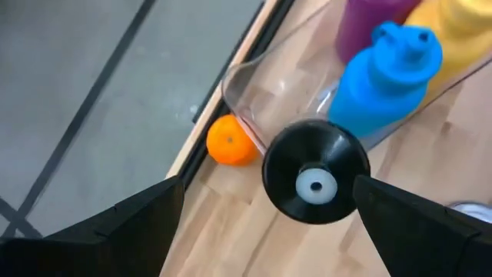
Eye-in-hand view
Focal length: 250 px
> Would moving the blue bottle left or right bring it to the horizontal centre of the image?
left
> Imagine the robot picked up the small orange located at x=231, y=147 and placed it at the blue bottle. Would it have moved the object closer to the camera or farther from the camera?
closer
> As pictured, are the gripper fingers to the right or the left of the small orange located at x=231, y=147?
right
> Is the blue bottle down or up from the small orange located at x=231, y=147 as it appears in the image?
up
